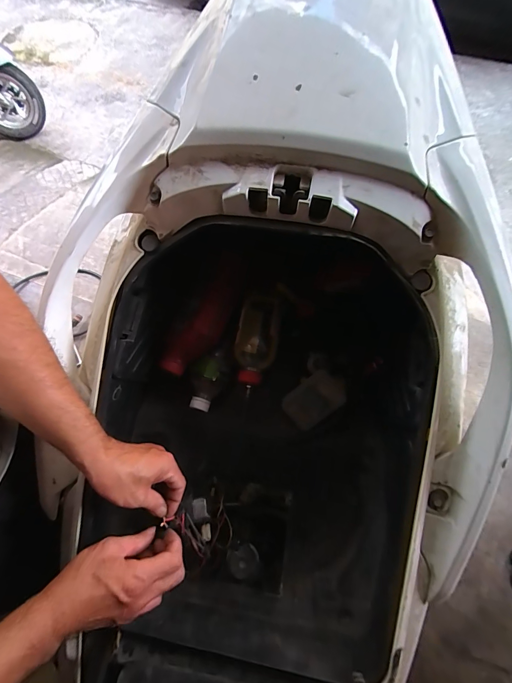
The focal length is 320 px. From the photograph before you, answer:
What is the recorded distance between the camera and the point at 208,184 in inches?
13.62

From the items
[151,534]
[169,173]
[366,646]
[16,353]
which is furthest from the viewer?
[366,646]

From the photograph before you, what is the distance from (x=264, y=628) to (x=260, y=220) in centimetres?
55.9

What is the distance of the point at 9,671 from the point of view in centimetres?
26.8

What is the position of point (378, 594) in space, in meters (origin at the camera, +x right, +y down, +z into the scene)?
(0.189, 0.391, 0.494)

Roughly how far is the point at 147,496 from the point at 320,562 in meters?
0.344

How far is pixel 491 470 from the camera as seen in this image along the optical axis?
0.348 meters

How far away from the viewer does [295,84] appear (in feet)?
1.030

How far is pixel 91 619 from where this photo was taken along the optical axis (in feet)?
1.051

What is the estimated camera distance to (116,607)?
0.324 meters

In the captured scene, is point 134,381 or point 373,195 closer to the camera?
point 373,195

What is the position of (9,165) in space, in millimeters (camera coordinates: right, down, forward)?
(-1674, -1198, 2170)

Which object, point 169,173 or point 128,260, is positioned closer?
point 169,173

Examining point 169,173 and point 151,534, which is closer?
point 169,173

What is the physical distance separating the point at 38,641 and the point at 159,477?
0.166 meters

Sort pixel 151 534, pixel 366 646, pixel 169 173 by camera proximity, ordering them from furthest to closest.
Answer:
pixel 366 646 > pixel 151 534 > pixel 169 173

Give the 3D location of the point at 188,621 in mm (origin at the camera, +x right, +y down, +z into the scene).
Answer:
(-95, 393, 448)

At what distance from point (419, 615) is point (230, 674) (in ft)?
0.851

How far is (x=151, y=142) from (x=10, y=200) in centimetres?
211.8

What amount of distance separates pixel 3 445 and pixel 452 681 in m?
1.445

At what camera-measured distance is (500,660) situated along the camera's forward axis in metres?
1.002

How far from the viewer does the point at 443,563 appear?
15.57 inches

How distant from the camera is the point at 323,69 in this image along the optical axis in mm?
310
